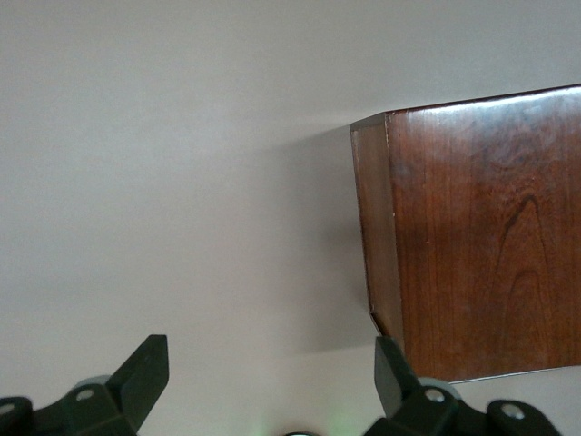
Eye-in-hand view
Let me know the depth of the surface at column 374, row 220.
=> Around 50.5 cm.
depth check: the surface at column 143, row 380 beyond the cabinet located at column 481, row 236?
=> No
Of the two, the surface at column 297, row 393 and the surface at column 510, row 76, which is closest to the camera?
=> It's the surface at column 510, row 76.
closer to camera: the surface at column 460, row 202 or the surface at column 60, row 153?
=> The surface at column 460, row 202, I think.
